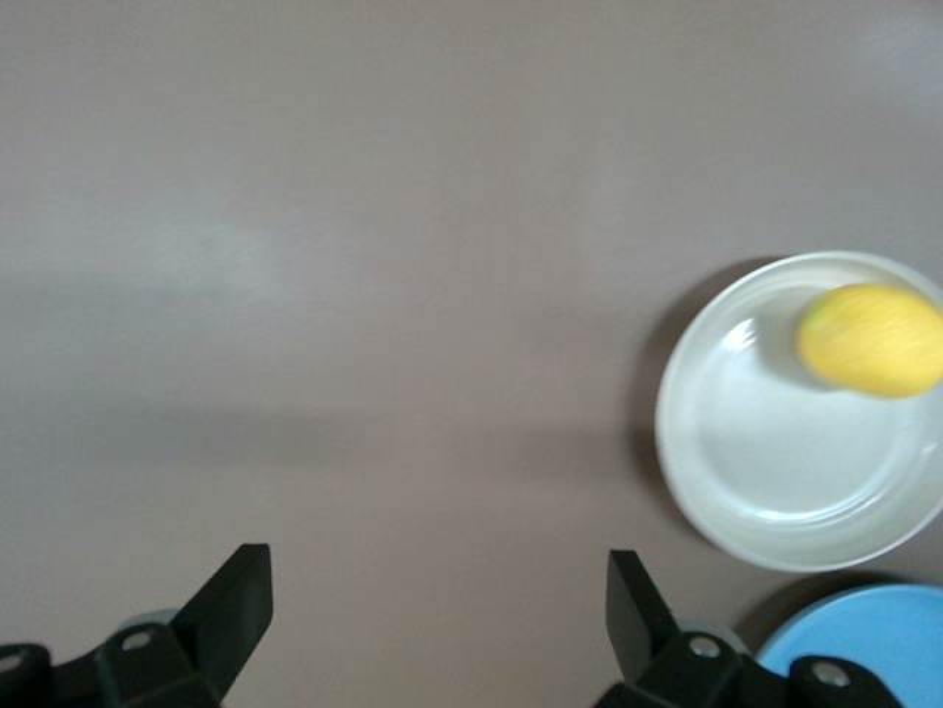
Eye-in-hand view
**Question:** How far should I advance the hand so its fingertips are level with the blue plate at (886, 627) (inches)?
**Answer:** Approx. 8.0 inches.

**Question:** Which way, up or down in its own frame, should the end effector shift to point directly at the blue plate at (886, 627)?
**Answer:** Down.

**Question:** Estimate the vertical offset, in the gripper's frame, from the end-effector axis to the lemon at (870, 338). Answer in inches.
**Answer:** 2.4 inches up.

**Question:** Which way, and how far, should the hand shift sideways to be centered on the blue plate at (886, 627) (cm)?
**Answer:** 28.4 centimeters right.

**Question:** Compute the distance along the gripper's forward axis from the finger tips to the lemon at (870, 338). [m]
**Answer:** Approx. 0.140 meters.

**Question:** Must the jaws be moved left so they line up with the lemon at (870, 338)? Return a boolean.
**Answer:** False

